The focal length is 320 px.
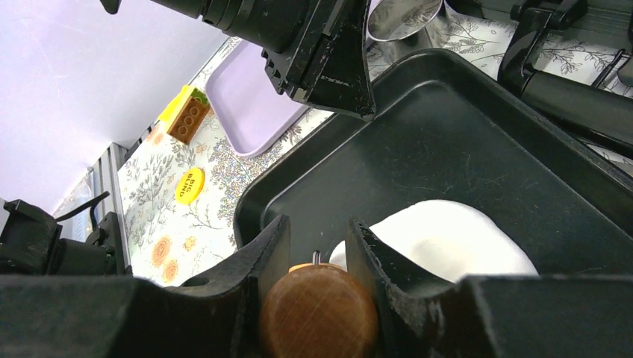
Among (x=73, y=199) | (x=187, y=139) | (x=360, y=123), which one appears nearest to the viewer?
(x=360, y=123)

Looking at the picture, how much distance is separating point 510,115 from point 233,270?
0.209 m

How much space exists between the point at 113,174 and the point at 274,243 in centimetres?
59.6

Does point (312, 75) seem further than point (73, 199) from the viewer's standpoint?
No

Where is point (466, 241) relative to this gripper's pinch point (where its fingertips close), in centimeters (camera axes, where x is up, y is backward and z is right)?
(-1.8, -5.1, 9.2)

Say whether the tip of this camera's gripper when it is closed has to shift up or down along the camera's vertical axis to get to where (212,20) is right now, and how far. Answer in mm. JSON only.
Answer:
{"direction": "up", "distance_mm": 115}

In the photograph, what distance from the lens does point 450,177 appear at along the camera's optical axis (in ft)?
0.765

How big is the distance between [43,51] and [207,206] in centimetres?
41.7

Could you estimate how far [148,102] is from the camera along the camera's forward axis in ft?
2.109

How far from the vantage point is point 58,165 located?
24.75 inches

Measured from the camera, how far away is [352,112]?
10.65 inches

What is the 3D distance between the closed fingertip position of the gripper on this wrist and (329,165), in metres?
0.157

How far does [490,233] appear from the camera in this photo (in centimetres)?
19.7

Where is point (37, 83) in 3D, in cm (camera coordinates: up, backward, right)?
(16.7, -53.6, -47.3)

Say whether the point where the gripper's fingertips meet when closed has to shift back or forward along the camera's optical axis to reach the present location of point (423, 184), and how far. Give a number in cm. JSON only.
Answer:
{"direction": "forward", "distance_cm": 9.3}

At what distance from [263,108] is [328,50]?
19.7 cm

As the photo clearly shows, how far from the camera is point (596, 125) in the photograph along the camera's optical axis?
17.8 cm

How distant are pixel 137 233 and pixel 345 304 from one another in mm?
457

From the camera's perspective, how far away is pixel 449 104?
258mm

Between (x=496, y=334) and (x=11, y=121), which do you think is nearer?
(x=496, y=334)

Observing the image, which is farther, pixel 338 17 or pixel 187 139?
pixel 187 139

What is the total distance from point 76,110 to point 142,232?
0.322 m

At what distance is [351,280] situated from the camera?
78 millimetres

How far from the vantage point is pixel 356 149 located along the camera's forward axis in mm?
292

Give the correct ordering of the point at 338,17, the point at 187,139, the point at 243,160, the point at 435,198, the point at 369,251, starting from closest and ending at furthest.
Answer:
the point at 369,251 → the point at 338,17 → the point at 435,198 → the point at 243,160 → the point at 187,139

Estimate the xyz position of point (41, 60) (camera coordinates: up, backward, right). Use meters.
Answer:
(0.199, -0.521, -0.454)

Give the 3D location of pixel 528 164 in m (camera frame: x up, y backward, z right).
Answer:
(0.012, -0.208, 0.135)
